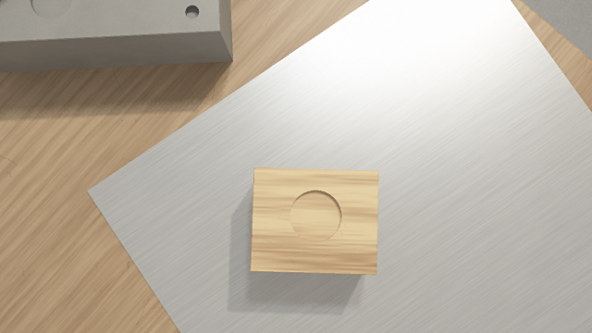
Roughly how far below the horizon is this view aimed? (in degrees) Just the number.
86
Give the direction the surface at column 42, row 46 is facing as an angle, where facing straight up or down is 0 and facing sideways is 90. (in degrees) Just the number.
90
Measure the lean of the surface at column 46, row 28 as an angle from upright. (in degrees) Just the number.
90
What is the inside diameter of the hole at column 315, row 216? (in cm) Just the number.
3
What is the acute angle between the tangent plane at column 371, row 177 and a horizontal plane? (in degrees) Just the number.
0
